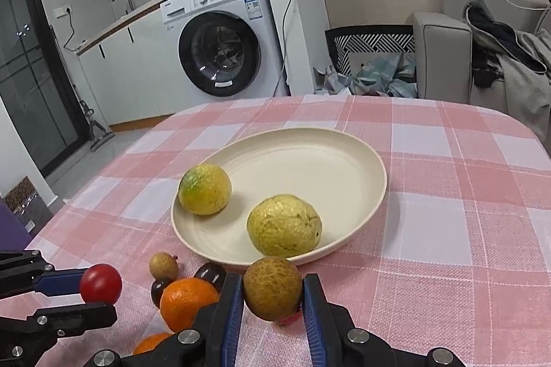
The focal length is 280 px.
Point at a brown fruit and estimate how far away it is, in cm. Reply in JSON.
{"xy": [272, 281], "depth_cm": 11.2}
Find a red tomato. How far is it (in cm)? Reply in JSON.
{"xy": [100, 283], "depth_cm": 14.8}
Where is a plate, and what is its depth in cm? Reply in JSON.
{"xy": [330, 169], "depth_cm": 27.7}
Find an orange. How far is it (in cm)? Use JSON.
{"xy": [185, 295], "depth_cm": 16.1}
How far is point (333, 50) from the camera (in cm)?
146.3
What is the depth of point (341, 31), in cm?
138.4
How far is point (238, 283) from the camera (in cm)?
11.3
